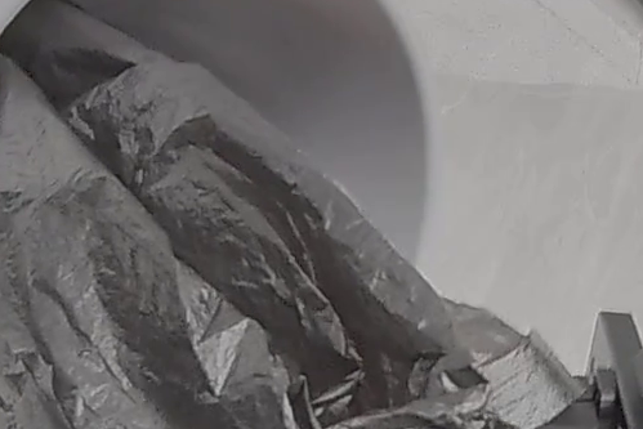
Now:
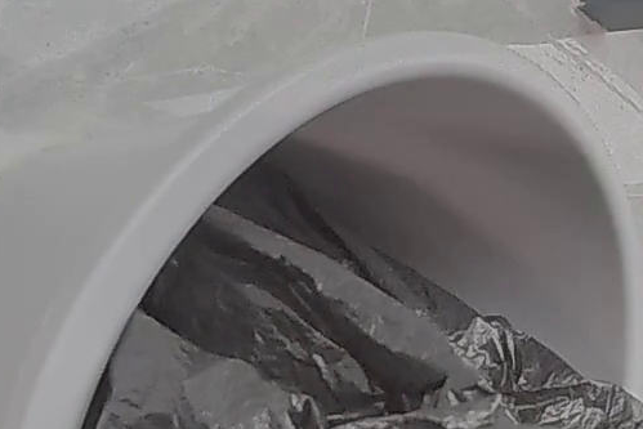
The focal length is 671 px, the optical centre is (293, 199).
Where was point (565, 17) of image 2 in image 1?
out of view
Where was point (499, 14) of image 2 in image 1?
out of view
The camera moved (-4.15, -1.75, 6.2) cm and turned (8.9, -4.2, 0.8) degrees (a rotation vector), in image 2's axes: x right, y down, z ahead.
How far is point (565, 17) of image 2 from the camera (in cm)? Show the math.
In image 1: out of view, so can't triangulate
Estimated depth ~ 62.0 cm
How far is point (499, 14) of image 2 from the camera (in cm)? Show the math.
In image 1: out of view, so can't triangulate
Estimated depth ~ 55.4 cm
